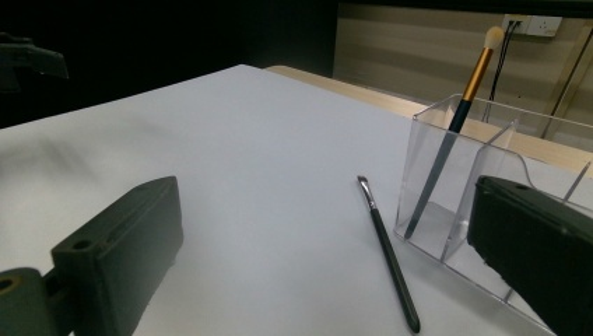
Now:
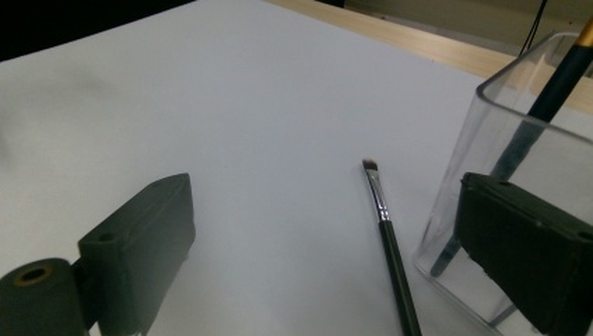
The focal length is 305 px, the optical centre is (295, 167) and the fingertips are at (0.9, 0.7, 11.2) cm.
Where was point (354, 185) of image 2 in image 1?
[352, 191]
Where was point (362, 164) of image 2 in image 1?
[357, 179]
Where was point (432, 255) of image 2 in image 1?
[404, 226]
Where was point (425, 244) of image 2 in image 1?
[398, 221]
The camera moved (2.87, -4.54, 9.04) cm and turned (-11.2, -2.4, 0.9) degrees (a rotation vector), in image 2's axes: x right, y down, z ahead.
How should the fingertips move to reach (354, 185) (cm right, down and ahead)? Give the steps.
Match in image 1: (352, 191)
Lens distortion: small
Corrected for the turn = (352, 191) rotated by (11.2, 2.4, -0.9) degrees = (366, 130)
Parallax in y = 130 - 185 = -55 px
Pixels from centre = 130 - 167 = -37 px
Depth = (focal length * move down - pixels from centre * move ahead) / parallax = (305 * (-4.54) - (-37) * 9.04) / (-55) = (-1384.7 - (-334.48)) / (-55) = -1050.22 / (-55) = 19.1 cm
Right of the camera = (x - centre x) * depth / focal length = (354 - 295) * 19.1 / 305 = 3.7 cm
Down from the camera = (y - centre y) * depth / focal length = (185 - 167) * 19.1 / 305 = 1.1 cm
From the fingertips = (right, down, depth) - fingertips = (3.7, 1.1, 19.1) - (0.9, 0.7, 11.2) = (2.8, 0.4, 7.9) cm
Between the fingers? no
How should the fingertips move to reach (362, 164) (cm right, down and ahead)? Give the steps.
Match in image 1: (357, 179)
Lens distortion: small
Corrected for the turn = (357, 179) rotated by (11.2, 2.4, -0.9) degrees = (371, 118)
Parallax in y = 118 - 164 = -46 px
Pixels from centre = 118 - 167 = -49 px
Depth = (focal length * move down - pixels from centre * move ahead) / parallax = (305 * (-4.54) - (-49) * 9.04) / (-46) = (-1384.7 - (-442.96)) / (-46) = -941.74 / (-46) = 20.5 cm
Right of the camera = (x - centre x) * depth / focal length = (362 - 295) * 20.5 / 305 = 4.5 cm
Down from the camera = (y - centre y) * depth / focal length = (164 - 167) * 20.5 / 305 = -0.2 cm
From the fingertips = (right, down, depth) - fingertips = (4.5, -0.2, 20.5) - (0.9, 0.7, 11.2) = (3.6, -0.9, 9.3) cm
Between the fingers? no
